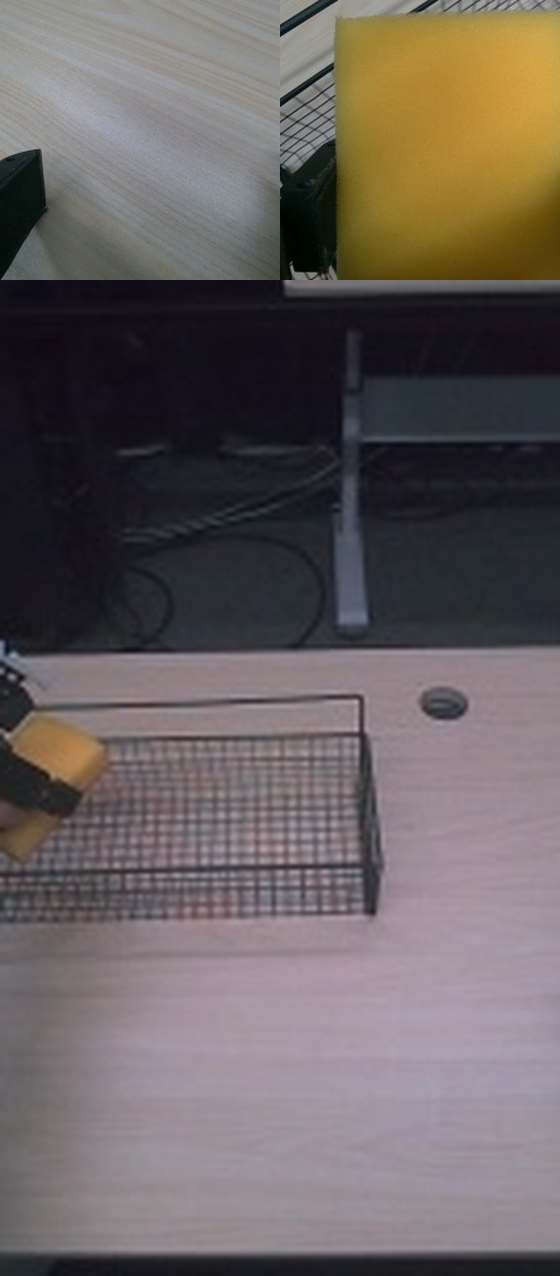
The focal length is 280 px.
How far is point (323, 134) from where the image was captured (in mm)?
227

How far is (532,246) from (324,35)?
0.237 meters

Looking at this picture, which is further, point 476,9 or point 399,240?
point 476,9

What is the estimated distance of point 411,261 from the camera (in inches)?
2.92

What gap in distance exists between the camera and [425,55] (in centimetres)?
7.5

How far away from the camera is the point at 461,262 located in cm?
7.4

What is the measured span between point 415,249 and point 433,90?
4.3 cm

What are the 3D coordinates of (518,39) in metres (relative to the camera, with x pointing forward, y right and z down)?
(0.075, 0.027, -0.028)

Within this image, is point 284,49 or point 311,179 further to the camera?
point 284,49

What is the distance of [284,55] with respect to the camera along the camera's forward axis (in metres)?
0.244

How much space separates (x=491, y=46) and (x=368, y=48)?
0.110 feet

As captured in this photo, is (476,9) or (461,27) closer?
(461,27)

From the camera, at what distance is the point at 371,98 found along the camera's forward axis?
76 millimetres

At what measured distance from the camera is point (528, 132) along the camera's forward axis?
2.96 inches

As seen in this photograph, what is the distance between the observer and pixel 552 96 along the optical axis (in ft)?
0.247

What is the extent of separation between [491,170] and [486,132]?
0.40 inches

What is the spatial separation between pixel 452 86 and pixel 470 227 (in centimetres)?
3.8

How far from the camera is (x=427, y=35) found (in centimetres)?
7.5

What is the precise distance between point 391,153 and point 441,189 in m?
0.016

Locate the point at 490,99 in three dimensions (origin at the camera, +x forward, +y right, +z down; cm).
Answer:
(7.5, 1.9, -1.1)

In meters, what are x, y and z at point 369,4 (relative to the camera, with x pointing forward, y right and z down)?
(0.246, -0.045, -0.120)
